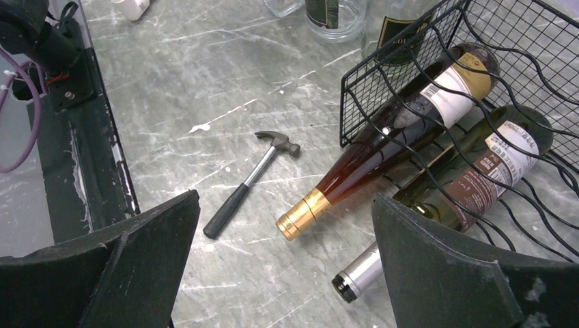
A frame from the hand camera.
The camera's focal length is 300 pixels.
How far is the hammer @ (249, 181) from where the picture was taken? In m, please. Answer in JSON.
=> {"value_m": 0.39}
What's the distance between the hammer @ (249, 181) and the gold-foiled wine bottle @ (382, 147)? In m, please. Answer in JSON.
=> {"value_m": 0.18}
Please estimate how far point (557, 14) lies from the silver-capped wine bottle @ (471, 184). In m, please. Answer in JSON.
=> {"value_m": 0.18}
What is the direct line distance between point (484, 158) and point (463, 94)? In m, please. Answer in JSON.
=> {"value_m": 0.08}
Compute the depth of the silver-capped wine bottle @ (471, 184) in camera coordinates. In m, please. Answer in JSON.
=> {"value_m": 0.29}
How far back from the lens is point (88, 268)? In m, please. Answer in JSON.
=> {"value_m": 0.07}
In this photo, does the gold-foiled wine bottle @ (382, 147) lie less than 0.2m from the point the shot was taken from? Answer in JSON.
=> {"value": false}
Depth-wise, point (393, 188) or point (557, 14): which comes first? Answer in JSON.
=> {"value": "point (557, 14)"}
